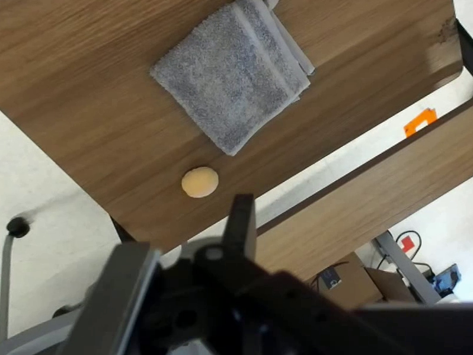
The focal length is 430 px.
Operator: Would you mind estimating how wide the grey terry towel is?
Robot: Approx. 18 cm.
